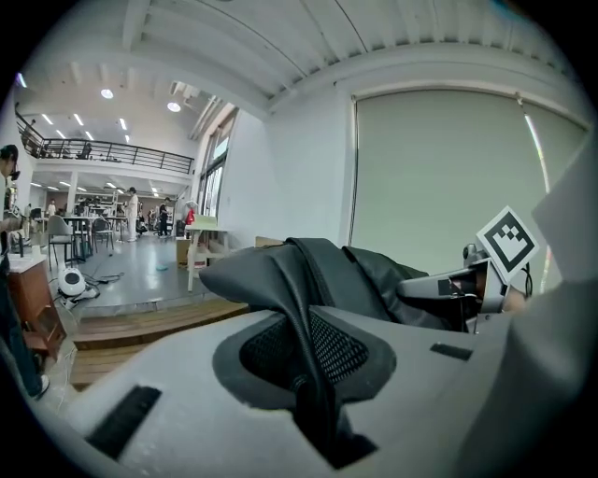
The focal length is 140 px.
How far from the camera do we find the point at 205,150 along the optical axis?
439.4 centimetres

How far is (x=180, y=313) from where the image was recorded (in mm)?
1029

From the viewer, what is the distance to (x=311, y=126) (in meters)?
1.161

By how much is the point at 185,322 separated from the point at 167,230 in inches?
225.02

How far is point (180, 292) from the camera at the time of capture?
4.175ft

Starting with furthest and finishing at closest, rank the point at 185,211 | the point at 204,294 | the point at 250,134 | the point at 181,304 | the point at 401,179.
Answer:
the point at 185,211 > the point at 250,134 > the point at 204,294 > the point at 181,304 > the point at 401,179

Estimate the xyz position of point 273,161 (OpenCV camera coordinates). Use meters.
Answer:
(-0.297, -0.889, 1.490)

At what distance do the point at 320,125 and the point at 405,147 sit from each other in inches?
30.69

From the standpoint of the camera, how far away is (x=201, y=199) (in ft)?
13.911

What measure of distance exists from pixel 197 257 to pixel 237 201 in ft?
3.286

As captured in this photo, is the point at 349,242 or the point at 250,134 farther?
the point at 250,134

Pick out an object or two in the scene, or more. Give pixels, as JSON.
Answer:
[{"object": "fabric", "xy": [307, 279]}]

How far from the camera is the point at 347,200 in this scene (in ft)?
3.432

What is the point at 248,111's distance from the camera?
1418 millimetres

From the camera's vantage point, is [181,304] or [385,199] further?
[181,304]

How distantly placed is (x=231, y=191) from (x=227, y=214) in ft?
1.240

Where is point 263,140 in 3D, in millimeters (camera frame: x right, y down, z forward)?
(-486, -1316, 1643)

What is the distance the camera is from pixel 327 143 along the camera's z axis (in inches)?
41.66
